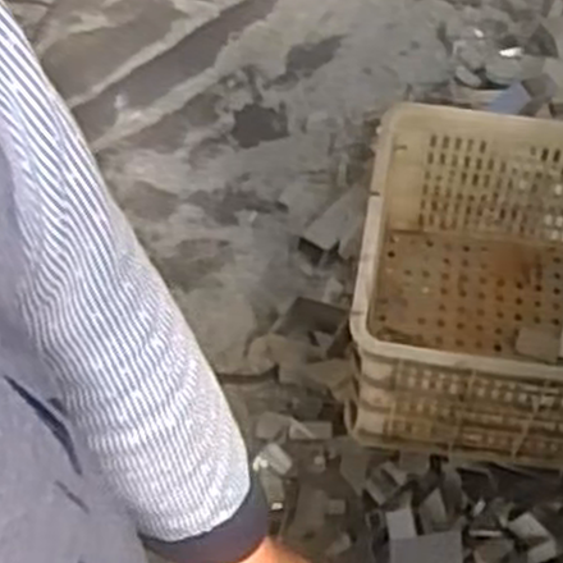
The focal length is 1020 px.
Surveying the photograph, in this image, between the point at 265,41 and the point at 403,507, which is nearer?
the point at 403,507

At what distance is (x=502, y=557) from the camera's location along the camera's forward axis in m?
1.261

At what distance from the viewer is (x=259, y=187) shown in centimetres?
179.9

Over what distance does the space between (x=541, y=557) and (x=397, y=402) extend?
0.294 metres

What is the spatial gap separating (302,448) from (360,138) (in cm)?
62.1

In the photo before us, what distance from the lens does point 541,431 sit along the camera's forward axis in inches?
45.09

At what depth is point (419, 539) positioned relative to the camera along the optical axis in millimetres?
1319

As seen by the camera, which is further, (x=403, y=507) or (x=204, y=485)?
(x=403, y=507)

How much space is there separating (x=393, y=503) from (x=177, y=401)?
3.116 ft

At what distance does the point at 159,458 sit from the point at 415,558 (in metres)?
0.868

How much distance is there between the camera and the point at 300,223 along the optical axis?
1.761 metres

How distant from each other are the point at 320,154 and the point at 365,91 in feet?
0.678

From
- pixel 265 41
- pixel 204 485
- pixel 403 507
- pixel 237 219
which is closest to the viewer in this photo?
pixel 204 485

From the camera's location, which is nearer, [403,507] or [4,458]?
[4,458]

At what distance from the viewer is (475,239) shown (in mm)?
1360

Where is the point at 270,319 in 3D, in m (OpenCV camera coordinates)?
(-0.014, 0.059, 1.622)

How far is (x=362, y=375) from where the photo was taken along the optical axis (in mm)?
1115

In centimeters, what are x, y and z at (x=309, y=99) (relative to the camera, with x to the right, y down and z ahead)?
(5.3, -34.5, 192.1)

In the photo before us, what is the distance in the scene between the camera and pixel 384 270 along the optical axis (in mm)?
1350

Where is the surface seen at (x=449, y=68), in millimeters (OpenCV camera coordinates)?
(323, -411, 1921)

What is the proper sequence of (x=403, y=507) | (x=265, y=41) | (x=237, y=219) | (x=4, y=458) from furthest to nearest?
(x=265, y=41), (x=237, y=219), (x=403, y=507), (x=4, y=458)

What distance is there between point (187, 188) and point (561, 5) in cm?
84.9

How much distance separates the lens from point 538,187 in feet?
4.141
